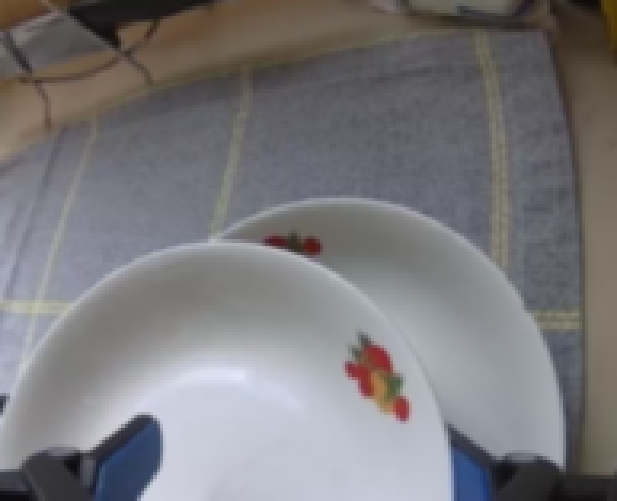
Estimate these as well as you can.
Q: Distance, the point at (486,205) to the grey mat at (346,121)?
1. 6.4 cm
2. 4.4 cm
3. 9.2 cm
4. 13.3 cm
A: 3.
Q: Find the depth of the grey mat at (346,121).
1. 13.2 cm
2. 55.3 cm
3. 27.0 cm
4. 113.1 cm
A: 3.
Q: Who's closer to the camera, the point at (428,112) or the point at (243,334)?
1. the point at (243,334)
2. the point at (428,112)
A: 1.
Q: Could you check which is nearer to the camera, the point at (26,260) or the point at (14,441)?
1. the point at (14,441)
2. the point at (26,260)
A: 1.
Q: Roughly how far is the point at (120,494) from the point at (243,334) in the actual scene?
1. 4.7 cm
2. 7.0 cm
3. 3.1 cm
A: 2.
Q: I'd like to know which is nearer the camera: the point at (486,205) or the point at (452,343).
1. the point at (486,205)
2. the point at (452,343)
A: 2.
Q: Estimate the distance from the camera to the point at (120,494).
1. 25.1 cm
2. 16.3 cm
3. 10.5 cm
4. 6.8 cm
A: 3.
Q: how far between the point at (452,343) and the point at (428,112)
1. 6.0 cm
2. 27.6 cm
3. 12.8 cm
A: 3.
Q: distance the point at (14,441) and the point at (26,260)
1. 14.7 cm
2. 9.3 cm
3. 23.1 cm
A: 3.
